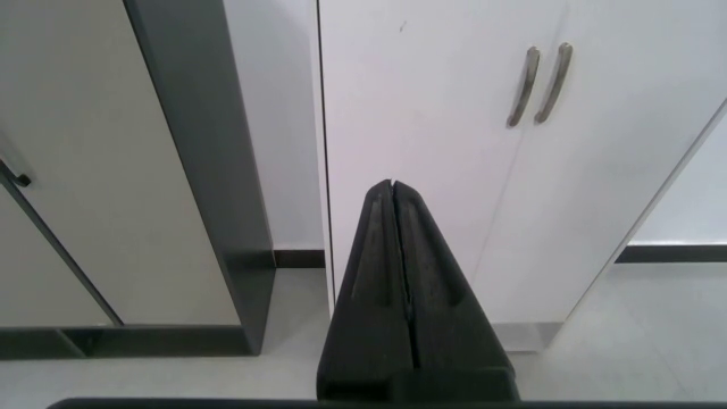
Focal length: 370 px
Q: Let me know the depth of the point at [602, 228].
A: 59.8 cm
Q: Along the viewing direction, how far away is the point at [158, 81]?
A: 41.8 cm
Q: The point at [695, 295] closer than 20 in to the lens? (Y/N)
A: N
